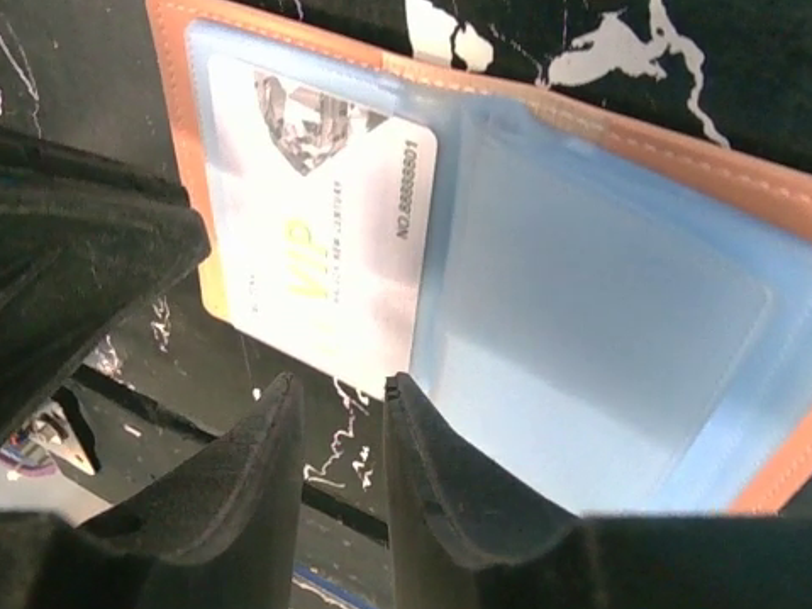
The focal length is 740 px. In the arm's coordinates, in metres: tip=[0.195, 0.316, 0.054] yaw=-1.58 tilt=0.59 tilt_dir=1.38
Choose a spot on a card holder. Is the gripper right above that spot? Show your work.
Card holder: at (780, 302)
Where the gripper would land: (417, 291)
Offset right in the picture ≈ 0.065 m
Offset up in the picture ≈ 0.038 m
Picture right, in the arm's axes = (cos(yaw), sin(yaw)) = (cos(-1.58), sin(-1.58)) = (-0.009, -1.000)
Picture up, in the arm's axes = (-sin(yaw), cos(yaw)) = (1.000, -0.009)
Move = offset right × picture right + offset up × picture up = 0.065 × (-0.009, -1.000) + 0.038 × (1.000, -0.009) = (0.037, -0.065) m
New position = tip + move = (0.195, 0.316) + (0.037, -0.065) = (0.232, 0.251) m
Length of the move = √(0.037² + (-0.065)²) = 0.075 m
Lined up (within 0.02 m)? 0.075 ≥ 0.02, so no
